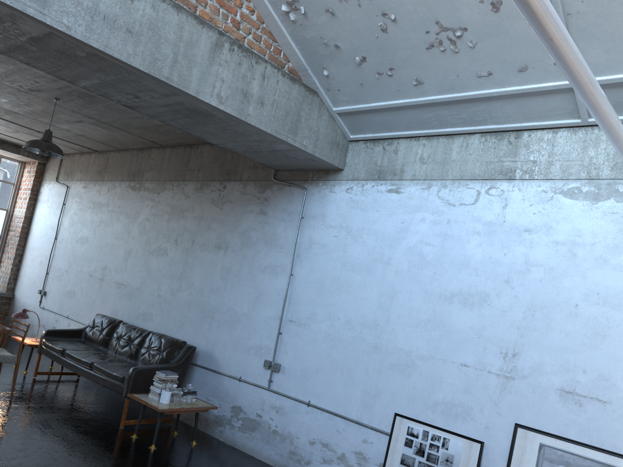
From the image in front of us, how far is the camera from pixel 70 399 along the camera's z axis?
7.17m

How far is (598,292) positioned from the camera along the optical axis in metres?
4.27

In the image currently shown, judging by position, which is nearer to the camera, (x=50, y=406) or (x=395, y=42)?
(x=395, y=42)

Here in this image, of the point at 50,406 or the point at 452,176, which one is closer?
the point at 452,176

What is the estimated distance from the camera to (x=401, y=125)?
567 cm

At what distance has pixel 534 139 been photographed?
486 centimetres

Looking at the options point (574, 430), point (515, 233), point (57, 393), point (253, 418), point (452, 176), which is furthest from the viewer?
point (57, 393)

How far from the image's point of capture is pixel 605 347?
416 cm

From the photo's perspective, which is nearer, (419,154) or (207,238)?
(419,154)

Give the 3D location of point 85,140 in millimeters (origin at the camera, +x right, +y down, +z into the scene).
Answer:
(-3994, -1650, 9535)

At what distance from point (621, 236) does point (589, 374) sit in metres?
1.11

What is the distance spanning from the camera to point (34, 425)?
589 cm

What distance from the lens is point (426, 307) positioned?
5.21 metres

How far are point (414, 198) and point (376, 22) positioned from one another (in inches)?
69.6

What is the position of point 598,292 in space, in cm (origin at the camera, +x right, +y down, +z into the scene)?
(227, 46, 427)

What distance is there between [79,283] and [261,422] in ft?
16.9

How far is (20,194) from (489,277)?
1079 centimetres

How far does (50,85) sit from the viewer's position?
22.0 ft

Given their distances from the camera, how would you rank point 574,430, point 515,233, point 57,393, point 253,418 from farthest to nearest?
point 57,393, point 253,418, point 515,233, point 574,430

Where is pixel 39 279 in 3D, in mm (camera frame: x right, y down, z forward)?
(-5423, 917, 10771)

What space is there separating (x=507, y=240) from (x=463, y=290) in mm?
606

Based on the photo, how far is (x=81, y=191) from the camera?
10.4 metres

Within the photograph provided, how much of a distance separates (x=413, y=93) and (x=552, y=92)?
1268 millimetres
